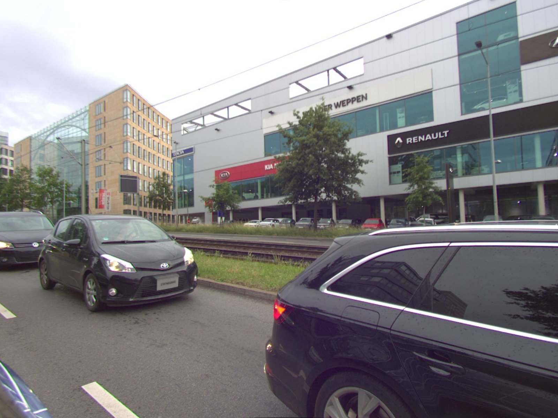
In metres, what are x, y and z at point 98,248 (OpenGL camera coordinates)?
(-2.86, -0.61, -5.61)

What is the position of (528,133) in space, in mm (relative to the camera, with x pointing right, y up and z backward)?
(20706, 6057, -28299)

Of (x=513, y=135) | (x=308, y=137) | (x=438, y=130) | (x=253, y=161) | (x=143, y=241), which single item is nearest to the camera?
(x=143, y=241)

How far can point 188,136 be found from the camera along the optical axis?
194ft

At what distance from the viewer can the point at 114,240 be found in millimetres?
6944

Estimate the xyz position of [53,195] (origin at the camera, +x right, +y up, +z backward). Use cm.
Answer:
(-4227, 237, -6644)

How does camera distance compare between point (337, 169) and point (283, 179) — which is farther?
point (283, 179)

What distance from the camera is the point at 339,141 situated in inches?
1164

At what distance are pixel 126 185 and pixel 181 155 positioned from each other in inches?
558

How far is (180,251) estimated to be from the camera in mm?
6221

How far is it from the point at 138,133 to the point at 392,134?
196 feet

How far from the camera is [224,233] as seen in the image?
120 feet

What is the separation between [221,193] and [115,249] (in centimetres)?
3138

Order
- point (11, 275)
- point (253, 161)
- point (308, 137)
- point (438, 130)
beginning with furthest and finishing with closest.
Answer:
point (253, 161), point (438, 130), point (308, 137), point (11, 275)

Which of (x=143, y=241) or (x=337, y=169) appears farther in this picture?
(x=337, y=169)

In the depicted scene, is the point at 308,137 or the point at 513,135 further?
the point at 513,135

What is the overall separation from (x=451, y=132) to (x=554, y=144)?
7.85 meters

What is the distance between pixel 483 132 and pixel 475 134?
65cm

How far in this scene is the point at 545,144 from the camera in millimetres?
27656

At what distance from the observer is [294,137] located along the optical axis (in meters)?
30.1

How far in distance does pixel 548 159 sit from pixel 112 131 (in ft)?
247

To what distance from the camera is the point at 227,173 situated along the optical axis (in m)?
52.0

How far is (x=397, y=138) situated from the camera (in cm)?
3537
